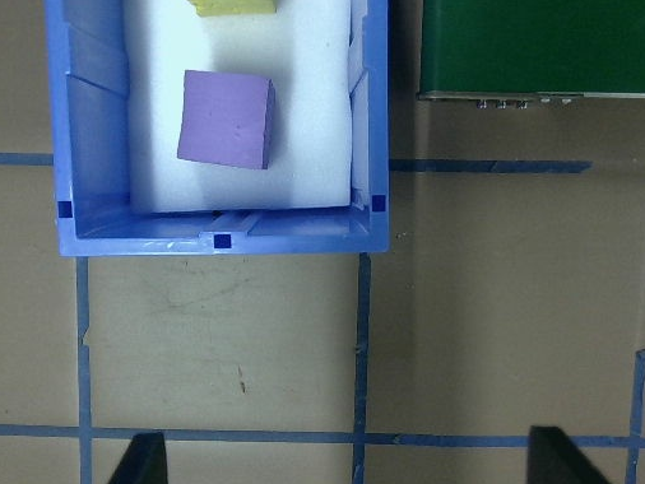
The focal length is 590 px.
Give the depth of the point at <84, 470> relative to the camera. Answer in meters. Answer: I'd estimate 0.517 metres.
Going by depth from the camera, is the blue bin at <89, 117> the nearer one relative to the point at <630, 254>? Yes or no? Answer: Yes.
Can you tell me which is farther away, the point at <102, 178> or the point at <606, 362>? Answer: The farther one is the point at <606, 362>.
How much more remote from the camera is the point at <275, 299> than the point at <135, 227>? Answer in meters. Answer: About 0.094 metres.
